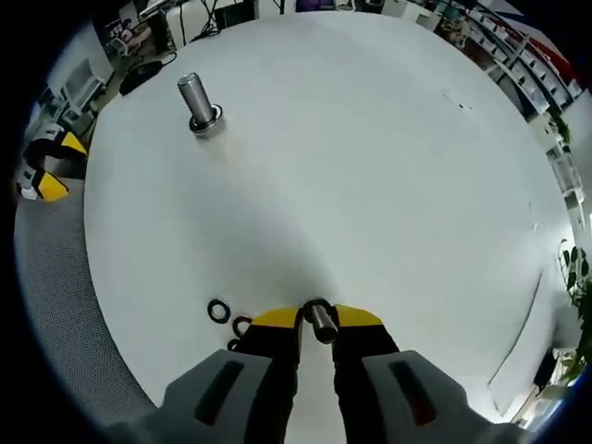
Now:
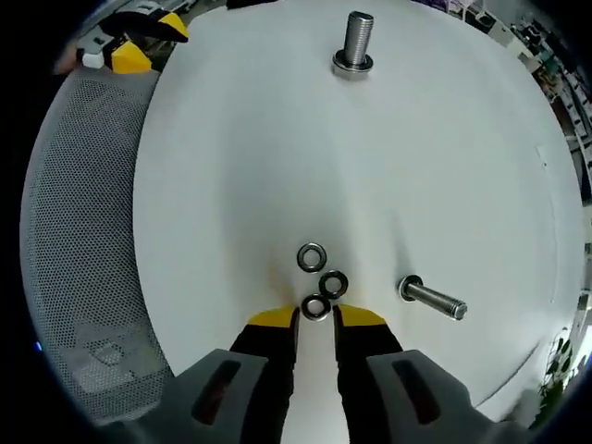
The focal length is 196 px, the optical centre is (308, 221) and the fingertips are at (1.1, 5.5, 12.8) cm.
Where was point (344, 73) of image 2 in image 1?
[203, 134]
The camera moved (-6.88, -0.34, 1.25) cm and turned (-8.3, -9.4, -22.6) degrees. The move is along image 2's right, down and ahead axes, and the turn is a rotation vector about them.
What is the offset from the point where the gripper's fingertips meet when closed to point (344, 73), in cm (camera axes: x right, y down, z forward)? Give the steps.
In image 1: (203, 134)
Lens distortion: too large to triangulate
Depth ≈ 13.5 cm
Right of the camera ≈ 3.2 cm
Down from the camera ≈ -13.2 cm
From the fingertips = (right, down, depth) - fingertips = (3.2, -13.2, 13.5) - (1.1, 5.5, 12.8) = (2.1, -18.7, 0.7) cm
If I closed now, would that point be between the fingertips? no
